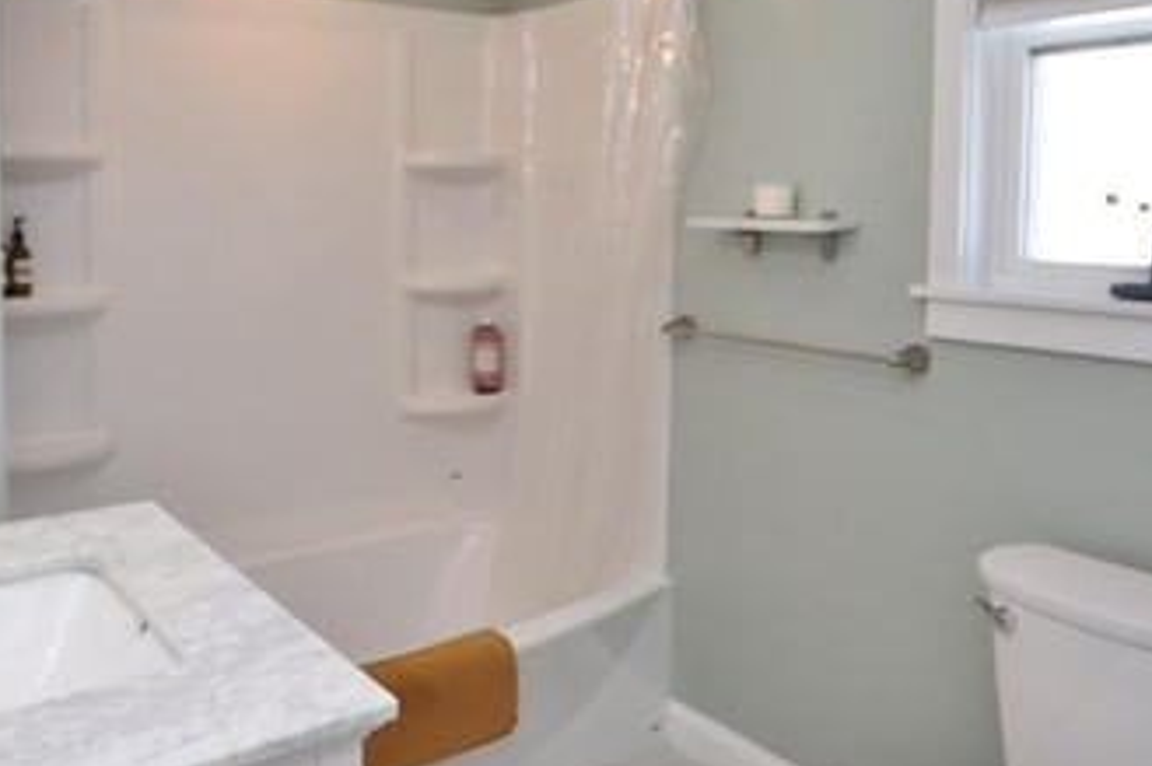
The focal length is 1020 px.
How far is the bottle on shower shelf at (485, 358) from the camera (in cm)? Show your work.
Edges: (487, 320), (487, 396)
Real size: about 25.0 cm
Apparent size = 396 - 320 = 76 px
Distance = focal length * real size / apparent size = 1020 * 25.0 / 76 = 335.5 cm
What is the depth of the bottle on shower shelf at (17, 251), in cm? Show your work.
Edges: (19, 214), (19, 299)
Real size: about 21.4 cm
Apparent size = 299 - 214 = 85 px
Distance = focal length * real size / apparent size = 1020 * 21.4 / 85 = 256.8 cm
